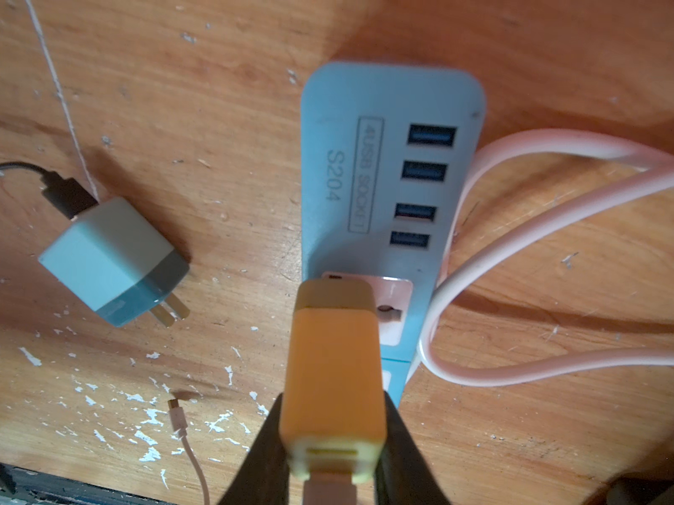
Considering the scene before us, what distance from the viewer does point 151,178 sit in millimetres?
126

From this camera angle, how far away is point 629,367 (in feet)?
0.52

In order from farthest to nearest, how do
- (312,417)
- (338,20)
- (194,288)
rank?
(194,288), (338,20), (312,417)

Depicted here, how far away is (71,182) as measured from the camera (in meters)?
0.12

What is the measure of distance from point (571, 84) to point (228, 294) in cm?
17.1

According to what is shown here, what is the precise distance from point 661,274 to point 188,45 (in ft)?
0.70

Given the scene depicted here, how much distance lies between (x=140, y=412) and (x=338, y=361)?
0.823 ft

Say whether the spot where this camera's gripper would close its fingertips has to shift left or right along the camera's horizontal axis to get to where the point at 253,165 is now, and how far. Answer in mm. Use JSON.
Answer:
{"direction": "left", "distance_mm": 35}

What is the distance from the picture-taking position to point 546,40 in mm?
89

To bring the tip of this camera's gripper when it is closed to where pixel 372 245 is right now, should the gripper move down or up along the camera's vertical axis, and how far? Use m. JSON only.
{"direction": "up", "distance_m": 0.051}

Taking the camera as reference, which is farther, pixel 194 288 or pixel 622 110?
pixel 194 288

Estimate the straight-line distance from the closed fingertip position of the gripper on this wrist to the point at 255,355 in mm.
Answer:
103

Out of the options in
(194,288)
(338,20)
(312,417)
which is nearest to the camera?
(312,417)

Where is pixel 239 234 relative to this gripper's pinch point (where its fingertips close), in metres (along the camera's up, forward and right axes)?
(0.057, 0.042, -0.047)

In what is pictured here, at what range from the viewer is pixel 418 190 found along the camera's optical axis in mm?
85

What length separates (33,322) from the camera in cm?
18.8

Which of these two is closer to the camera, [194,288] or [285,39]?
[285,39]

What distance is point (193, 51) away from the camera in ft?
0.33

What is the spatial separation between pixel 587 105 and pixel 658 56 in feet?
0.07

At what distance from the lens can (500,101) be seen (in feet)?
0.32

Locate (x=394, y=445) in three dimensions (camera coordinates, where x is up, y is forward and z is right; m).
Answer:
(-0.046, 0.073, 0.014)

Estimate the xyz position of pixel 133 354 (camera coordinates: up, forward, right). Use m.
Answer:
(-0.066, 0.197, -0.142)

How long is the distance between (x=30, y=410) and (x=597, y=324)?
43.4 centimetres

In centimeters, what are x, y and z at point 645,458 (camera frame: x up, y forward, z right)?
(-13.2, 20.2, 21.3)

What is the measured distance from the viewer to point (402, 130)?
0.08 m

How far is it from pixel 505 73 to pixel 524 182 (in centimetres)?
3.9

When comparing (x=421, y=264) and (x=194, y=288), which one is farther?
(x=194, y=288)
